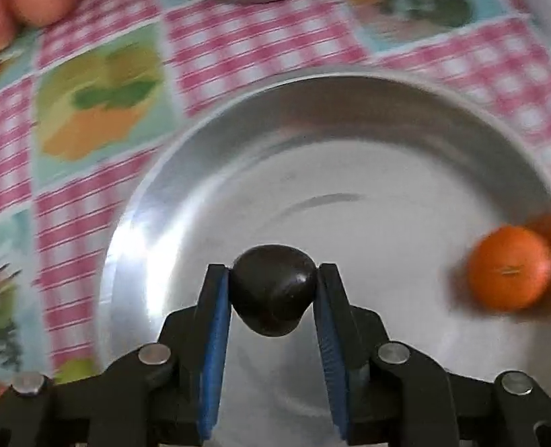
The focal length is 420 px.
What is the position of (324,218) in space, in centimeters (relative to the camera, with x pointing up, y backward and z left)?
(0.3, -21.4, -2.6)

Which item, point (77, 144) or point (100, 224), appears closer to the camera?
point (100, 224)

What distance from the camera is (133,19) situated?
294 millimetres

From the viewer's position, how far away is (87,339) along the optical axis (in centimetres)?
21.4

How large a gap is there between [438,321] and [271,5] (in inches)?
9.44

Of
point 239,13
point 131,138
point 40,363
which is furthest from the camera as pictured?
point 239,13

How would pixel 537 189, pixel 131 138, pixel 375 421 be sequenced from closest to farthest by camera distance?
1. pixel 375 421
2. pixel 537 189
3. pixel 131 138

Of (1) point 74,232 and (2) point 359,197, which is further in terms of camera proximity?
(1) point 74,232

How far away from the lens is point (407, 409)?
0.067m

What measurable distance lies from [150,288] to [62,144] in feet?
0.440

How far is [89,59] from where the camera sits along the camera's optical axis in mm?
285

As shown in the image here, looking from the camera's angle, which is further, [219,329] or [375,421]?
[219,329]

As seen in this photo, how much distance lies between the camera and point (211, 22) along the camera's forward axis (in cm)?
27.5

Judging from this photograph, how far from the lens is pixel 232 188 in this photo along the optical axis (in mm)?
224

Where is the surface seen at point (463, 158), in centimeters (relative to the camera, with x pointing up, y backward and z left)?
(3.2, -19.8, -9.8)

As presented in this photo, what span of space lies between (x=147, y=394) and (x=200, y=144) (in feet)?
0.519

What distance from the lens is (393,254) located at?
7.94 inches

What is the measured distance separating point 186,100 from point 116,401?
217 mm

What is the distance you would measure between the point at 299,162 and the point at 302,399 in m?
0.125

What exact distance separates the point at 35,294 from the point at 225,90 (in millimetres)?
180

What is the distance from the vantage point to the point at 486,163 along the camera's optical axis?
19.0 cm

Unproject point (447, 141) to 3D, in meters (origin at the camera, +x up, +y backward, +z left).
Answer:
(0.041, -0.200, -0.091)

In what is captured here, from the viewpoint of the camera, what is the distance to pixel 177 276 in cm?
21.3
